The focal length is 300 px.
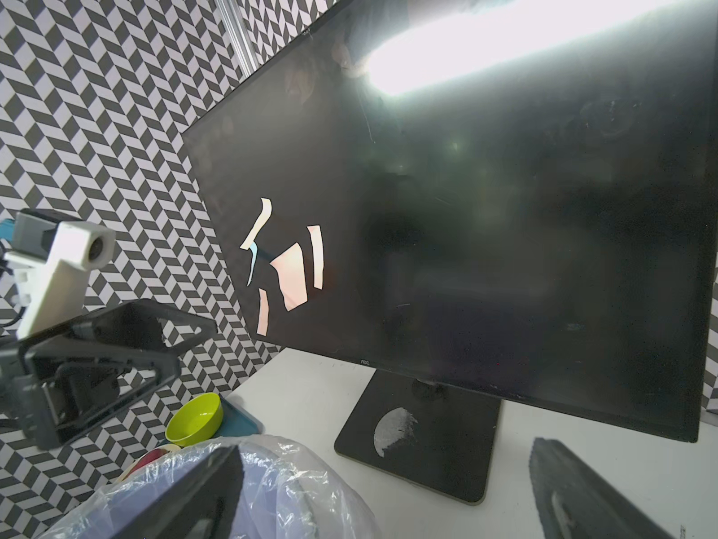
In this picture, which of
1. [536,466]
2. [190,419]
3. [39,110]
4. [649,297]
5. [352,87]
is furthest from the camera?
[190,419]

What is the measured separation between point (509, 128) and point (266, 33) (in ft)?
2.197

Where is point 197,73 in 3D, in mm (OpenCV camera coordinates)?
(-334, -375, 623)

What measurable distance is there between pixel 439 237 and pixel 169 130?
60.4 cm

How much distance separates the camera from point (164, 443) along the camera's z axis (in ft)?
2.174

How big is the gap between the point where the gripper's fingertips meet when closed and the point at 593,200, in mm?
207

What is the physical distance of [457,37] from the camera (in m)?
0.218

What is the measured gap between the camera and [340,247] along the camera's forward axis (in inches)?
13.77

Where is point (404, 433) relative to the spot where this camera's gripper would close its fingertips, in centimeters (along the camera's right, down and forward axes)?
(6.8, 19.1, 38.3)

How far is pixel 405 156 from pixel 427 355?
19.0cm

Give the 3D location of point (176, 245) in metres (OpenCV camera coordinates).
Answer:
(-0.387, -0.045, 0.630)

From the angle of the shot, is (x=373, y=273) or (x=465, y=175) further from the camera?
(x=373, y=273)

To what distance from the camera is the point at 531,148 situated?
0.694 ft

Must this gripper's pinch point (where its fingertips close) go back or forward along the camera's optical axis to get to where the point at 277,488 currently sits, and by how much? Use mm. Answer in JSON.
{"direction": "forward", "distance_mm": 124}

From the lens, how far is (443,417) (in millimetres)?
479

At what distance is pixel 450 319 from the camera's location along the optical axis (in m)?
0.292

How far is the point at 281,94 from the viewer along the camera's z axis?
0.332 metres

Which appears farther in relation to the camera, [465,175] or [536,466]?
[465,175]

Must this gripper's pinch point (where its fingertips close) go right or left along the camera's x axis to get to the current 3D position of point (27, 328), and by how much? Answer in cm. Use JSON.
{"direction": "left", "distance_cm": 24.1}

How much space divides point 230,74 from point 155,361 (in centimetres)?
64.7

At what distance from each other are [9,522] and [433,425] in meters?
0.762

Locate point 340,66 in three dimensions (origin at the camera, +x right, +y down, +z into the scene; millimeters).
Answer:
(-17, -172, 278)

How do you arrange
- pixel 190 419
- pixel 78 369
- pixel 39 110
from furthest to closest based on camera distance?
pixel 190 419 > pixel 39 110 > pixel 78 369

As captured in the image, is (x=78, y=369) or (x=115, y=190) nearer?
(x=78, y=369)

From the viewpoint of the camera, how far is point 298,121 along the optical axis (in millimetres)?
329

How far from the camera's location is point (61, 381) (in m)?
0.210

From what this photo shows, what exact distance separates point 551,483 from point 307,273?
0.350 m
